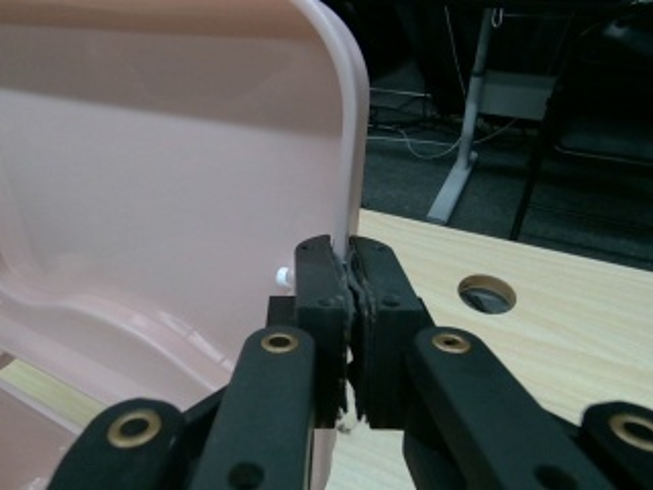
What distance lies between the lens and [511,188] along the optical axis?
1.633 meters

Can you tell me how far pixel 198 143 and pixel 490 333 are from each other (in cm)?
30.4

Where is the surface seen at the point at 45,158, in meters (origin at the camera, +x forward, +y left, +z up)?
(0.182, 0.120, 0.037)

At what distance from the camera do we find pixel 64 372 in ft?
0.622

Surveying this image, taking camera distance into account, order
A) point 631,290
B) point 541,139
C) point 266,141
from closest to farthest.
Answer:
point 266,141
point 631,290
point 541,139

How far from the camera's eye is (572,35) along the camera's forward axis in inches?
35.50

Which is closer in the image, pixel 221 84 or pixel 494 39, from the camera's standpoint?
pixel 221 84

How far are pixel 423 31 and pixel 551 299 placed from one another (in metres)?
1.661

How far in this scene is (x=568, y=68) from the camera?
3.153 feet

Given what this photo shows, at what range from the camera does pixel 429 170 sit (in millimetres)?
1752

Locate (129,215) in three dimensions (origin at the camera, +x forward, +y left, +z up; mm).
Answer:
(176, 80, 12)

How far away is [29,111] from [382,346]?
0.594 ft

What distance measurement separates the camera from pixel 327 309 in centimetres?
7.7

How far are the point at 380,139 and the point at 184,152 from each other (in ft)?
6.188

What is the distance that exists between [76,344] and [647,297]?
0.440 m

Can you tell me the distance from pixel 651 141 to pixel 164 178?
1.187 m

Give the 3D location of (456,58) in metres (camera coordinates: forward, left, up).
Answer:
(1.635, -0.468, 0.679)

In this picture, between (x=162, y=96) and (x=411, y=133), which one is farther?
(x=411, y=133)

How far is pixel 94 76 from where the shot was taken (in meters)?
0.159

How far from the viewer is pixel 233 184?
14.6 cm

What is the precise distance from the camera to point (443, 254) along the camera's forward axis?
17.67 inches

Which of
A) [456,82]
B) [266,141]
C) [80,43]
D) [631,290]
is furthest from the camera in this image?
[456,82]

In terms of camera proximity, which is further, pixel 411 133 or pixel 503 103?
pixel 411 133
